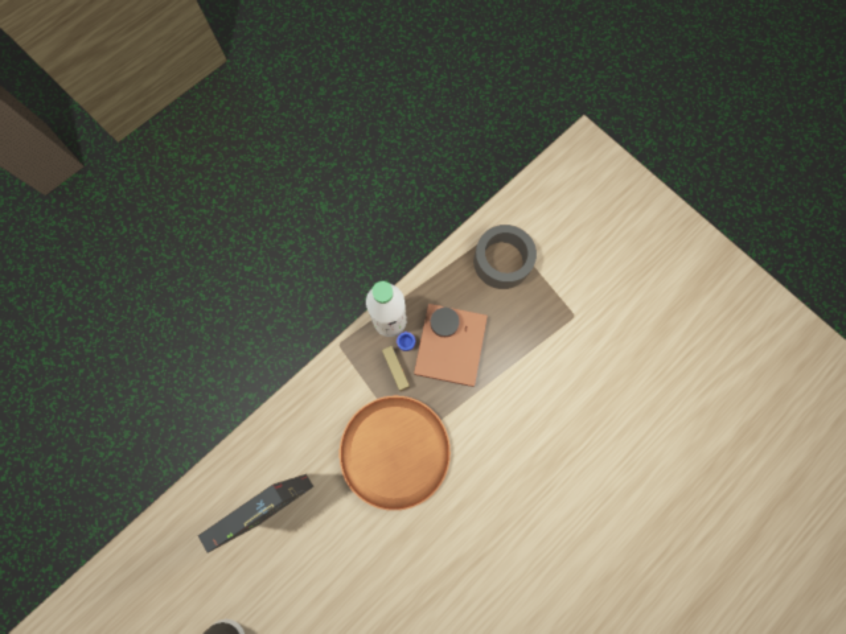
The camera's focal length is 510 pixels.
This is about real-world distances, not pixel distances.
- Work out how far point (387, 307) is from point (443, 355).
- 17 centimetres.
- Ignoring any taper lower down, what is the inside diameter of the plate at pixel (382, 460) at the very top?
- 18 centimetres.
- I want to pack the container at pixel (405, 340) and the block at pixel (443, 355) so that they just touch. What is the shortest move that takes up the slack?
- 1 centimetre.
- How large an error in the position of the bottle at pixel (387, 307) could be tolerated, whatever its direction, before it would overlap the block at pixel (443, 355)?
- 3 centimetres.
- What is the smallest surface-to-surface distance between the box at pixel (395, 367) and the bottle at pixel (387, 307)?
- 2 centimetres.
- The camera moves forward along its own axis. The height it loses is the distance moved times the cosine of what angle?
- 13 deg.
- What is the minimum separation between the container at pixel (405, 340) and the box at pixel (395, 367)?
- 1 centimetre.
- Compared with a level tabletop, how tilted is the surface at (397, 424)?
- 0 deg.
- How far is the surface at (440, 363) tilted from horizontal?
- 0 deg.
